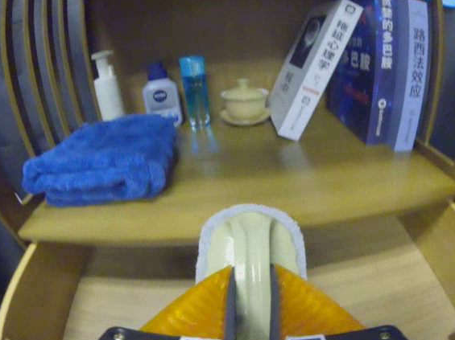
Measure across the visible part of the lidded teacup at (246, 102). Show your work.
True span ≈ 6.9 cm
Endpoints: (223, 102), (266, 102)
Apparent span = 266 - 223 = 43 px
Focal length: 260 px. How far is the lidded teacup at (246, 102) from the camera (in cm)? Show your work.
Distance from the camera = focal length × true span / apparent span = 260 × 6.9 / 43 = 41.7 cm
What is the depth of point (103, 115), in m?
0.409
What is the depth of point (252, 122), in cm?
42.6
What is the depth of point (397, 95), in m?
0.308
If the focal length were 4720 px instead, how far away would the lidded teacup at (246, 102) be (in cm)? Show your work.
Distance from the camera = focal length × true span / apparent span = 4720 × 6.9 / 43 = 757.4 cm
